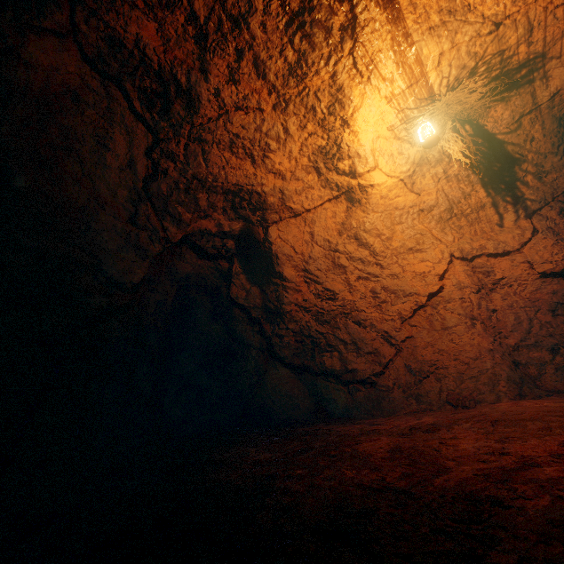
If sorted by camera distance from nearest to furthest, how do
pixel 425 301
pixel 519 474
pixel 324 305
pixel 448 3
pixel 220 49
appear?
pixel 519 474
pixel 220 49
pixel 448 3
pixel 425 301
pixel 324 305

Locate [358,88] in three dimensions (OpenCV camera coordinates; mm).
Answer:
(1129, -2864, 4206)

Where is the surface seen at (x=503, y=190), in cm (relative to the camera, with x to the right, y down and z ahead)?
(436, -180, 562)

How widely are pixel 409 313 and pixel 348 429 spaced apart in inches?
104

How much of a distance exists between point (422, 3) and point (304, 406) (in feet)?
21.0

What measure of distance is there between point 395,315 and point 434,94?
3954 millimetres

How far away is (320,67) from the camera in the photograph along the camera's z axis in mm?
3902

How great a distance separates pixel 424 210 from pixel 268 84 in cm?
392

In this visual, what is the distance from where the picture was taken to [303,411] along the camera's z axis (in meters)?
5.32

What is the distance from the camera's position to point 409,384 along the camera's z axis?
4.67 metres

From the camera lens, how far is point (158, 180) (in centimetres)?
433

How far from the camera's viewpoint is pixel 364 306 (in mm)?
5789

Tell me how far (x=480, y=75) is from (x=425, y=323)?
168 inches

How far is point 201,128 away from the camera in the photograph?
4.09 meters

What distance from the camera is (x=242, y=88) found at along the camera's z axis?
13.0 ft

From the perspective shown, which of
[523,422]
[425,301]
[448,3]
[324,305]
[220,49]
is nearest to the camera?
[523,422]

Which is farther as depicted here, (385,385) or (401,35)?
(385,385)

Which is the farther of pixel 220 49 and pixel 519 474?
pixel 220 49

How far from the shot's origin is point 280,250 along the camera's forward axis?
18.9 ft

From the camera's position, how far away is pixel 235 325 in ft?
19.7

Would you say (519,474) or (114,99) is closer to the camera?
(519,474)

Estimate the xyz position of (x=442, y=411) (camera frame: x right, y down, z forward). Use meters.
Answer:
(2.24, 1.81, 3.97)

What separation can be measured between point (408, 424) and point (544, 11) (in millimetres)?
5886
